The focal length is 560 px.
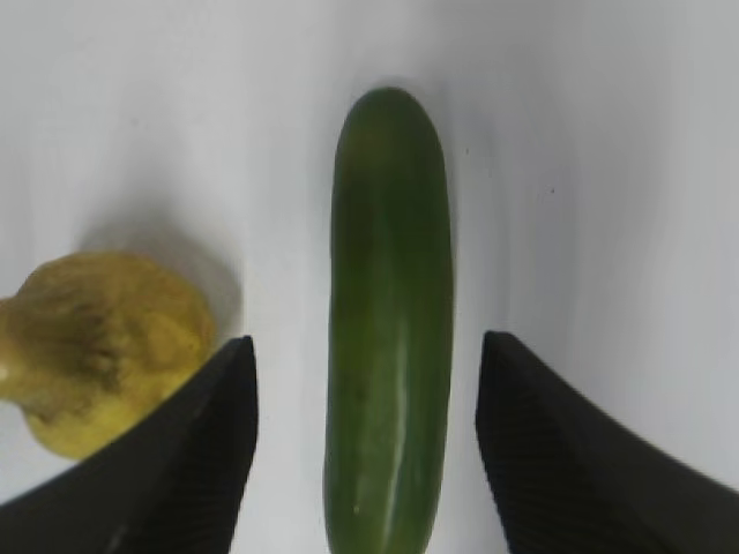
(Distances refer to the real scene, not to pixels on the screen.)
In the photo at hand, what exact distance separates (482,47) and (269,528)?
20.9 cm

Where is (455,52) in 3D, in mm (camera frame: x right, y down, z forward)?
(31, -76, 211)

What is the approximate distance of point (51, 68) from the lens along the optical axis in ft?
0.733

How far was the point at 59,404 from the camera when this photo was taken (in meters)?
0.164

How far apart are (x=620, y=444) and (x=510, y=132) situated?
0.153 m

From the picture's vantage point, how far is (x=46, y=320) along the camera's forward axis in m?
0.159

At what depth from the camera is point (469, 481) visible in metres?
0.227

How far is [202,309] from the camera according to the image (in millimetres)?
205

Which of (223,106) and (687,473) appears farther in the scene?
(223,106)

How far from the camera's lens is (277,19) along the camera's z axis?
215 mm

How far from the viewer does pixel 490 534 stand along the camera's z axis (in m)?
0.229

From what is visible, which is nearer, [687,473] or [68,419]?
[687,473]

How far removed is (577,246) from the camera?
214 mm

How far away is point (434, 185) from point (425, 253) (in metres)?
0.022

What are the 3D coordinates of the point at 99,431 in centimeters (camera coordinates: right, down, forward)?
(-8.4, 5.4, 17.6)

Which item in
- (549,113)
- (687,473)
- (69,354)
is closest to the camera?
(687,473)

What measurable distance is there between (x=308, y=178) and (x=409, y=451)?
0.350 ft

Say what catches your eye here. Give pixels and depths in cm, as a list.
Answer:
- pear (111,342): 17.3 cm
- cucumber (390,289): 18.1 cm
